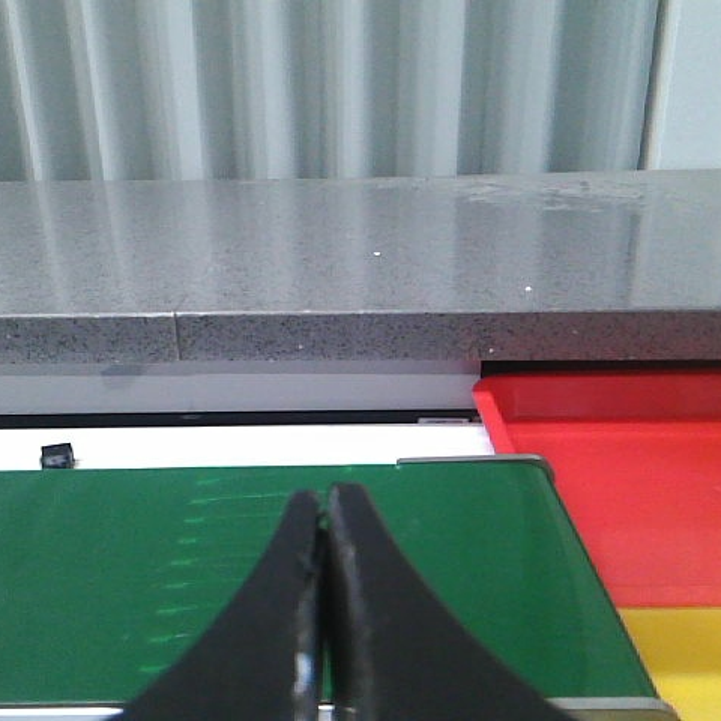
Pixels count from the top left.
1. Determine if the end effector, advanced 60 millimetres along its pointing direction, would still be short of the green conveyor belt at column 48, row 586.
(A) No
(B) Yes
B
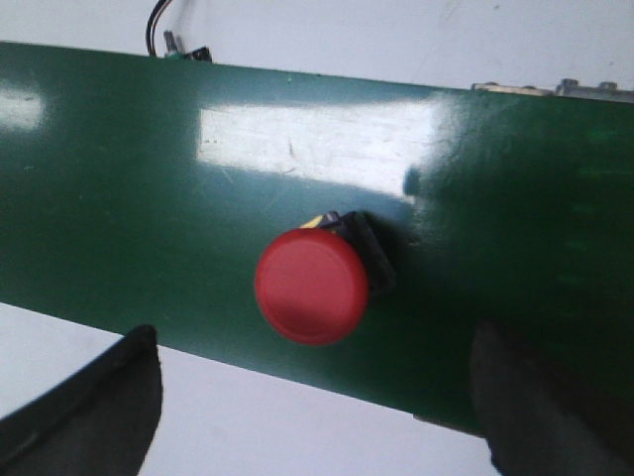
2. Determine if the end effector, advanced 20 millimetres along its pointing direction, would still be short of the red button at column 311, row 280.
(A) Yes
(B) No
A
